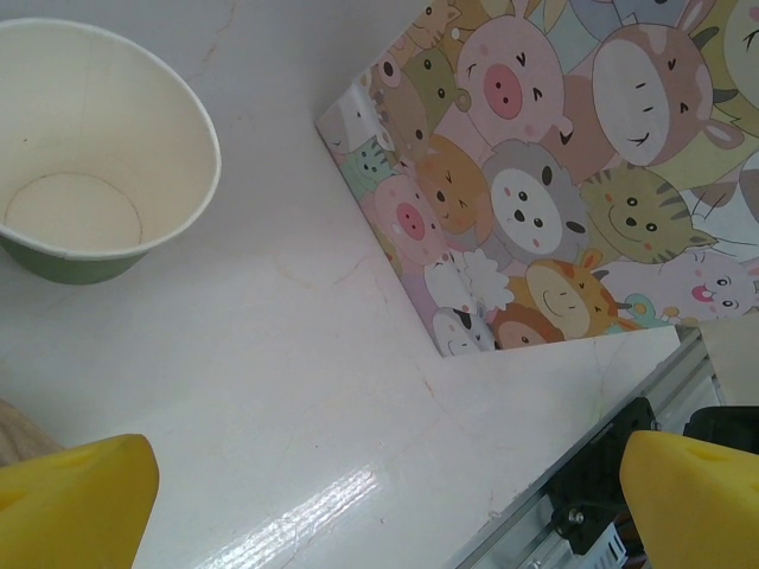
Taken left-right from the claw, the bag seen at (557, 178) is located 8.4 centimetres to the right.
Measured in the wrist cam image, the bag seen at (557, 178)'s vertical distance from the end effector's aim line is 2.0 centimetres up.
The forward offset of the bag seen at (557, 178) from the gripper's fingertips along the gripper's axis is 15.9 centimetres.
